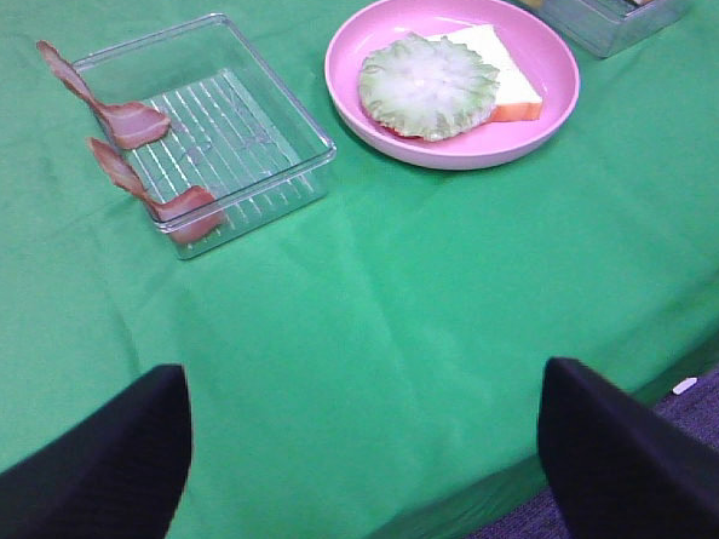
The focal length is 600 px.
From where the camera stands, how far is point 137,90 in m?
0.500

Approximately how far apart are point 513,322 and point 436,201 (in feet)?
0.364

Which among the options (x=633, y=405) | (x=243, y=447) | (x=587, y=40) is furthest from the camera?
(x=587, y=40)

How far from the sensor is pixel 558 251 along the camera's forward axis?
427 mm

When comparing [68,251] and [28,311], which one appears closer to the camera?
[28,311]

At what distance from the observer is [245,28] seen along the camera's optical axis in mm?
566

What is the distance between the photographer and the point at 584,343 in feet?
1.276

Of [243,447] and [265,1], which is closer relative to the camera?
[243,447]

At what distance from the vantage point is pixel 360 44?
0.528 meters

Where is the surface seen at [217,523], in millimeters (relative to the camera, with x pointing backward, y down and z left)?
(-326, 135, 76)

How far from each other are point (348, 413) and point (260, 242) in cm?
14.0

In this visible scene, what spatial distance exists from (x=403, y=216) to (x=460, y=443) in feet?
0.552

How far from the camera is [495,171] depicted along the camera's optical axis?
1.532 ft

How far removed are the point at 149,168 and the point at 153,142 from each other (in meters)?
0.029

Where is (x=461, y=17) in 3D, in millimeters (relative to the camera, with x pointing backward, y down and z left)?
(-550, -235, -95)

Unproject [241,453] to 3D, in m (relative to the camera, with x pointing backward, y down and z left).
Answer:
(-0.346, 0.104, 0.067)

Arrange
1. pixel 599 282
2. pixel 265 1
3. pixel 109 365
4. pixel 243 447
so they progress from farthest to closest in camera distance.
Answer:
pixel 265 1, pixel 599 282, pixel 109 365, pixel 243 447

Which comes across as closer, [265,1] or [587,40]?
[587,40]

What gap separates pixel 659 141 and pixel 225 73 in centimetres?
37.0

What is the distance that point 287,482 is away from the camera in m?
0.338

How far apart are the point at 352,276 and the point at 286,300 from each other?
0.159 feet

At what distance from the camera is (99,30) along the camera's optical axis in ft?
1.843

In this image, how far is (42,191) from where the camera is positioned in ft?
1.480
